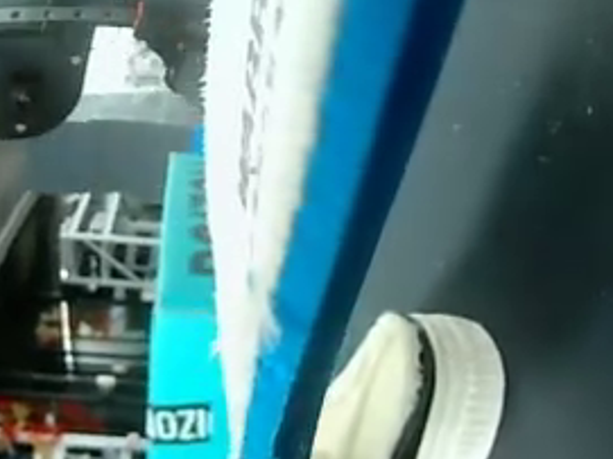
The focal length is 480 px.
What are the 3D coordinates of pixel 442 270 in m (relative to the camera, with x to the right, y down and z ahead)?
(0.080, 0.022, 0.274)

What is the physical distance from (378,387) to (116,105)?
1885 millimetres

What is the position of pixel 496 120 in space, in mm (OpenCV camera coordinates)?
(101, -62, 240)

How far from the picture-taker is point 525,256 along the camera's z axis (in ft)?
0.677

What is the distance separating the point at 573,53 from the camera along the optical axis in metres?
0.186

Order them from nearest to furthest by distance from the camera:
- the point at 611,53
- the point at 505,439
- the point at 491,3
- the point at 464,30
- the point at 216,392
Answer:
the point at 611,53 → the point at 505,439 → the point at 491,3 → the point at 464,30 → the point at 216,392

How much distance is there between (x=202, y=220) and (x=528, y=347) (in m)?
0.373

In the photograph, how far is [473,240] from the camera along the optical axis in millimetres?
248

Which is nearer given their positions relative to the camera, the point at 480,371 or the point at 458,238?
the point at 480,371

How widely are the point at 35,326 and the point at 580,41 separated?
385.2 centimetres

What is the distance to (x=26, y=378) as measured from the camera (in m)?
2.608

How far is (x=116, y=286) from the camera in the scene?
13.046ft

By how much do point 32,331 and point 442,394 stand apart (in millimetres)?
3740

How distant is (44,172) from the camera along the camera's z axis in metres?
1.751

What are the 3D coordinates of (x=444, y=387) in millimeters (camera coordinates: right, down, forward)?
(62, 68, 197)

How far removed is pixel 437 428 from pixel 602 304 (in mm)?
92

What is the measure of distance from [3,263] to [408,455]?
4458 millimetres

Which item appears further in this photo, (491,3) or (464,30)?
(464,30)

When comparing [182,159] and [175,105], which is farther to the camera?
[175,105]

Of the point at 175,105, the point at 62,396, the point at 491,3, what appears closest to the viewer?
the point at 491,3

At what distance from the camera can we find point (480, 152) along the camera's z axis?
0.251 meters

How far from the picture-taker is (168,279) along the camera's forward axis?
1.259 ft

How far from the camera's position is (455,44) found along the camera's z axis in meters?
0.285
